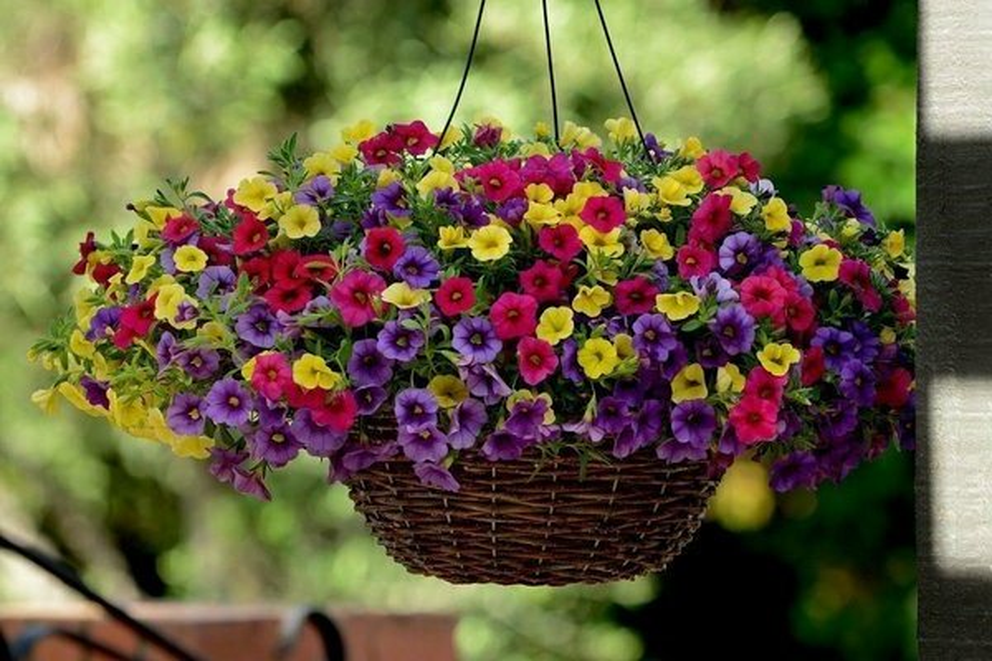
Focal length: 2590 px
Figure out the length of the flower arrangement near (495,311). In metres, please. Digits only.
0.640
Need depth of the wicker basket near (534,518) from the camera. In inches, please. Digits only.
77.7
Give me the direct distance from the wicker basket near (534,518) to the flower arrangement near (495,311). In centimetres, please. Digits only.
17.3
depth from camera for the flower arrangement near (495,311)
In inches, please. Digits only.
75.1
